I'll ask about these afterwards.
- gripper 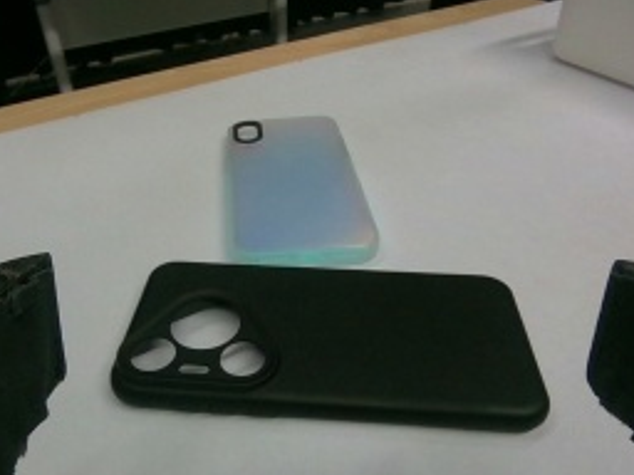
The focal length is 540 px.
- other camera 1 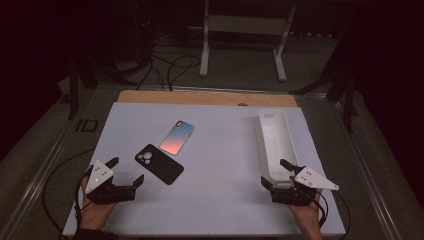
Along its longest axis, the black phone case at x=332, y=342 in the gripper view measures 16 cm.
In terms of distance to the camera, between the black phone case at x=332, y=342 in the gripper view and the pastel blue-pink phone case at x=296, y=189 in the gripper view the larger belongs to the pastel blue-pink phone case.
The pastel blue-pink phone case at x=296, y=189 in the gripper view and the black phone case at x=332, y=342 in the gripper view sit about 12 cm from each other.
